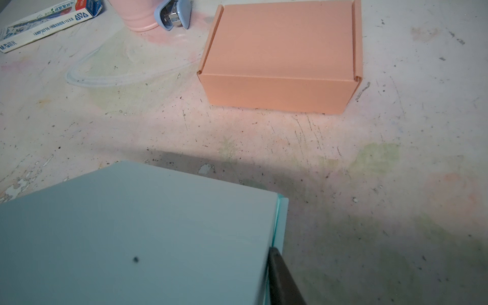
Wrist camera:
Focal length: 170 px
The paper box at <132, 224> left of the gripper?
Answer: yes
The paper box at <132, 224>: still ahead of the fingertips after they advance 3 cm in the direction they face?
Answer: no
